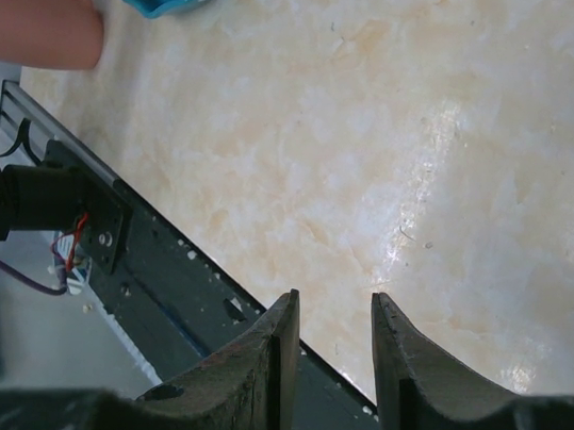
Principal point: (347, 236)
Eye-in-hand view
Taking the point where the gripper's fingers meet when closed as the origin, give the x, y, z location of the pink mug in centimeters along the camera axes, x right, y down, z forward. [-26.9, -20.2, 24.2]
